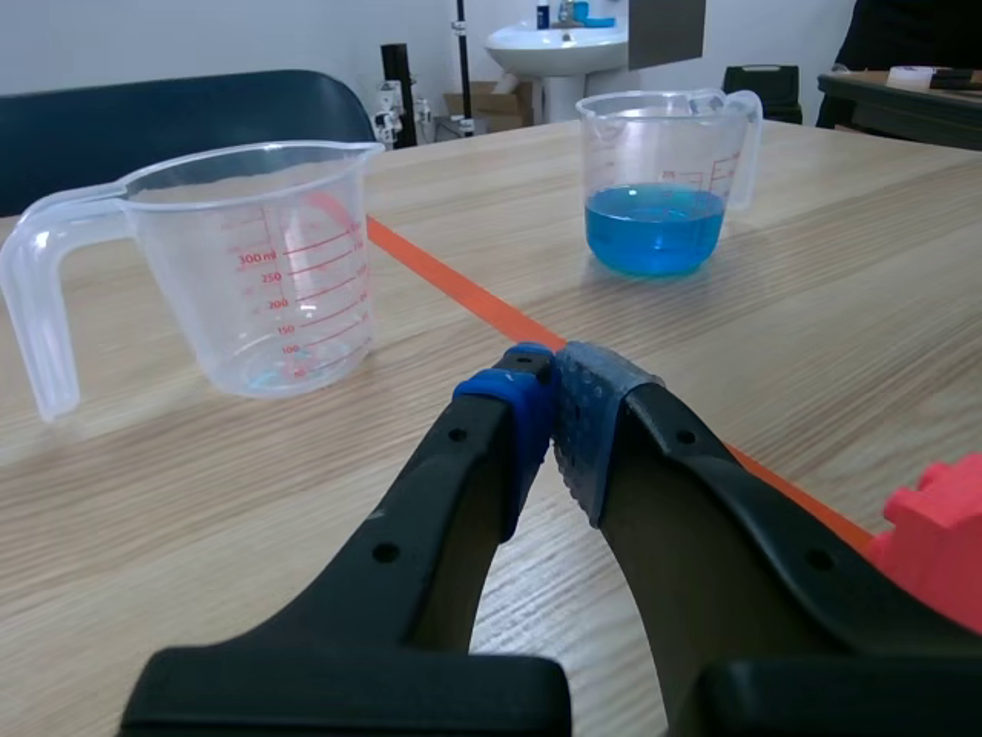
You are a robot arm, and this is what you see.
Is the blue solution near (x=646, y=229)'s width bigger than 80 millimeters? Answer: No
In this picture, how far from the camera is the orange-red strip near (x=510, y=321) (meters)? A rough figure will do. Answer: 0.30
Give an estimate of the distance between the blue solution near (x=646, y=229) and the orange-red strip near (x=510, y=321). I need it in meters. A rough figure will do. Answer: 0.09
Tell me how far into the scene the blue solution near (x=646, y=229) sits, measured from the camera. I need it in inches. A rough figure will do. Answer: 13
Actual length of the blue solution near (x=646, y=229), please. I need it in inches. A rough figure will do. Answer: 3
